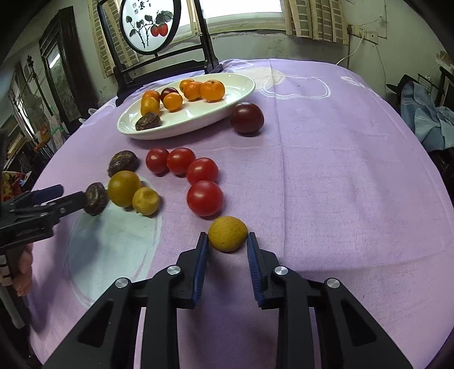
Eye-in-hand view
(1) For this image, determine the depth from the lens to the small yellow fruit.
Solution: Close to 0.114 m.
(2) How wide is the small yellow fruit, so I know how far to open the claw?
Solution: 0.026 m, roughly.
